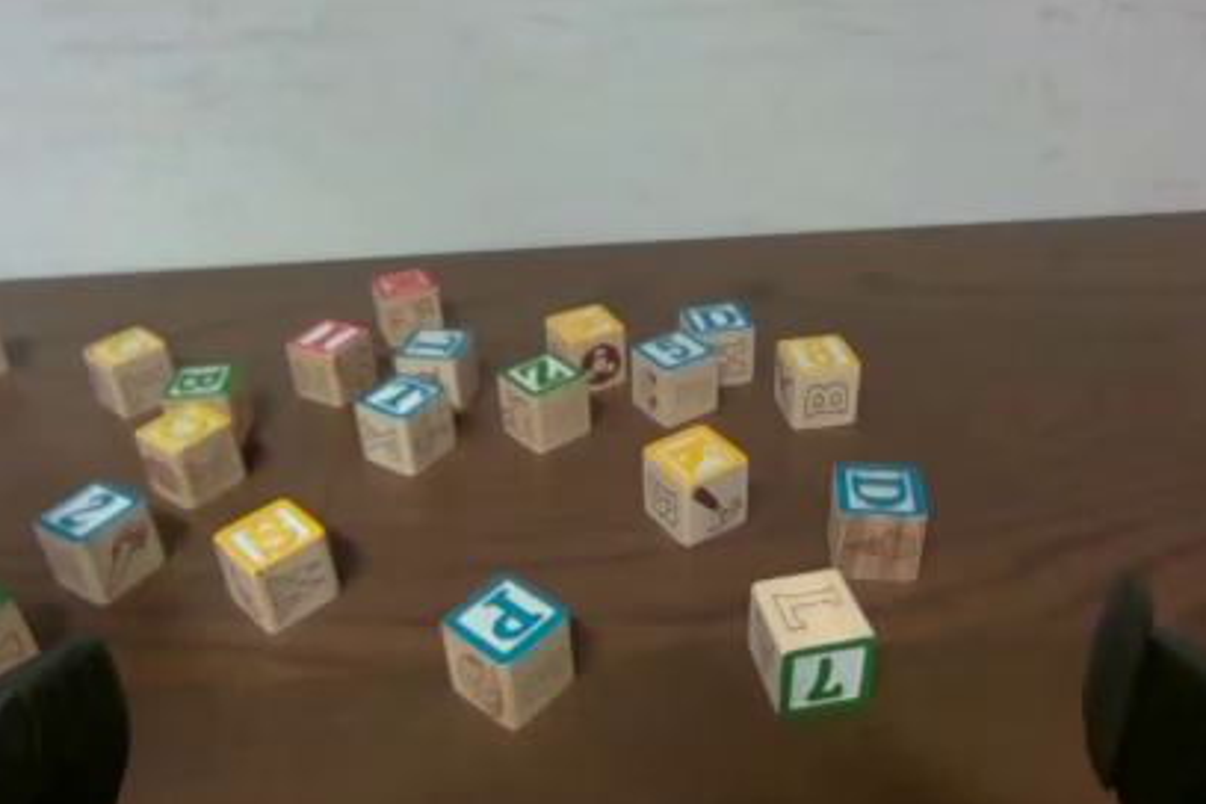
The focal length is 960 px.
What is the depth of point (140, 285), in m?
0.603
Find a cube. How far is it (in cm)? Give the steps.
Pixel: (808, 631)
Endpoints: (799, 574), (824, 711)
Span in the image = √((824 − 799)² + (711 − 574)²) = 139 px
Actual span ≈ 4.2 cm
Depth = focal length × actual span ÷ span in the image = 960 × 4.2 ÷ 139 = 29.0 cm
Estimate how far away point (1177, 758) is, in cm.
8.3
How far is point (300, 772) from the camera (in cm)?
29.1
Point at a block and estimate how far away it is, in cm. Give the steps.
Pixel: (506, 628)
Endpoints: (462, 696), (554, 604)
Span in the image = √((554 − 462)² + (696 − 604)²) = 130 px
Actual span ≈ 4.2 cm
Depth = focal length × actual span ÷ span in the image = 960 × 4.2 ÷ 130 = 31.0 cm
